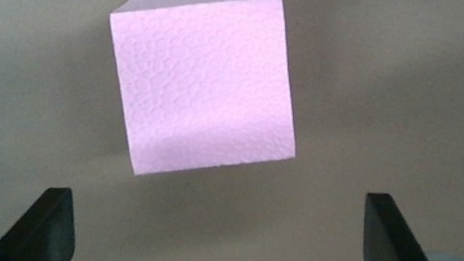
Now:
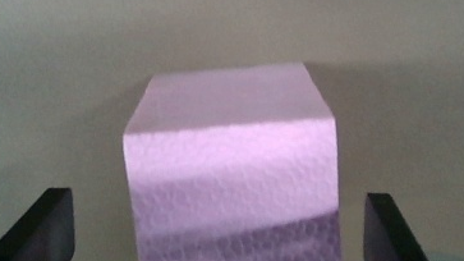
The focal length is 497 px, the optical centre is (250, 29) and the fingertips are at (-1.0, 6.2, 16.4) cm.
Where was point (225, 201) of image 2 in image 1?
[193, 68]
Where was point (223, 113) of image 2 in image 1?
out of view
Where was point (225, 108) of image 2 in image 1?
out of view
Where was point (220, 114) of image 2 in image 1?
[190, 0]
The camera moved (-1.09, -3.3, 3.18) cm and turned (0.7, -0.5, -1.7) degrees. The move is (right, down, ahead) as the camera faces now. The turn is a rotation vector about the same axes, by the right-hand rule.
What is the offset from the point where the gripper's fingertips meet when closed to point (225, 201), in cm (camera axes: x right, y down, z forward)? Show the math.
In image 1: (193, 68)
Lens distortion: small
Without the rotation = (193, 68) rotated by (-0.7, 0.5, 1.7) degrees = (196, 72)
Disparity in y = 72 - 201 = -129 px
Pixels from centre = 72 - 29 = 43 px
Depth = (focal length × move down - pixels from centre × move ahead) / disparity = (497 × (-3.3) - 43 × 3.18) / (-129) = (-1640.1 - 136.74) / (-129) = -1776.84 / (-129) = 13.8 cm
Right of the camera = (x - centre x) × depth / focal length = (225 - 250) × 13.8 / 497 = -0.7 cm
Down from the camera = (y - centre y) × depth / focal length = (201 - 29) × 13.8 / 497 = 4.8 cm
Offset = (right, down, depth) - fingertips = (-0.7, 4.8, 13.8) - (-1.0, 6.2, 16.4) = (0.3, -1.4, -2.6) cm
Between the fingers? maybe
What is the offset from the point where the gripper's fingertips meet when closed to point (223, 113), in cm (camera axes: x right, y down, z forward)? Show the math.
In image 1: out of view, so can't triangulate
Depth by eye ≈ 14.8 cm
Right of the camera = (x - centre x) × depth / focal length = (223 - 250) × 14.8 / 497 = -0.8 cm
Down from the camera = (y - centre y) × depth / focal length = (113 - 29) × 14.8 / 497 = 2.5 cm
Offset = (right, down, depth) - fingertips = (-0.8, 2.5, 14.8) - (-1.0, 6.2, 16.4) = (0.2, -3.7, -1.6) cm
Between the fingers? no
